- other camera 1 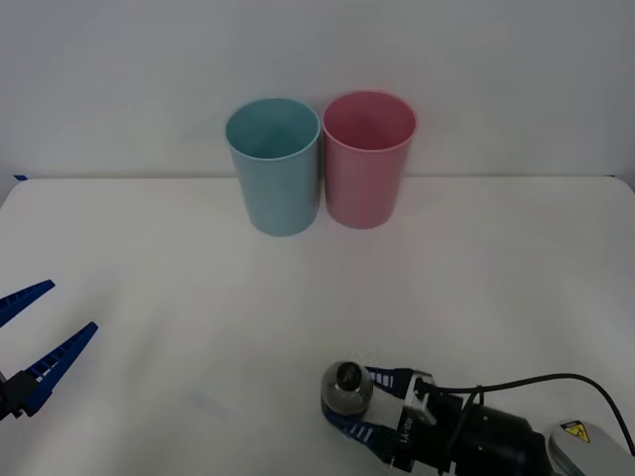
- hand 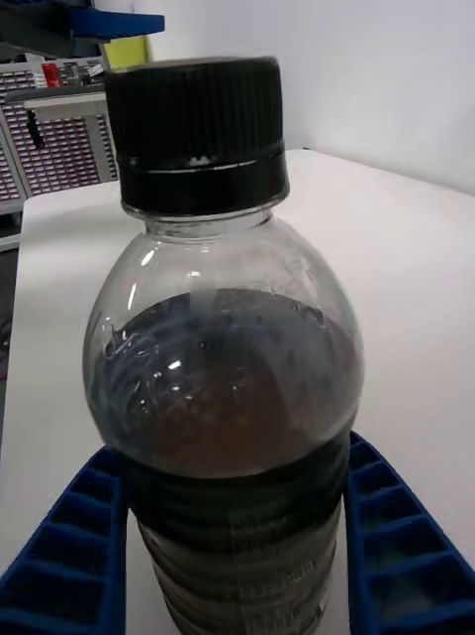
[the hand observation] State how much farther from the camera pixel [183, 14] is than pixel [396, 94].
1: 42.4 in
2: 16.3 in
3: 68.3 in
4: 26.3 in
4
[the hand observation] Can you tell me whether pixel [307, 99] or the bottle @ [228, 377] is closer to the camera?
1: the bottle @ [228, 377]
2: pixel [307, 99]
1
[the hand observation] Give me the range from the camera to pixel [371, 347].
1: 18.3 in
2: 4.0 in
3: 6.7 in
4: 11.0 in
4
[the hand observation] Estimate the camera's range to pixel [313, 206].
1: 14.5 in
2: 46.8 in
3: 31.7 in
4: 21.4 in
4
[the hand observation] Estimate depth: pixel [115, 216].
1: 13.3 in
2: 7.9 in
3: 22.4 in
3
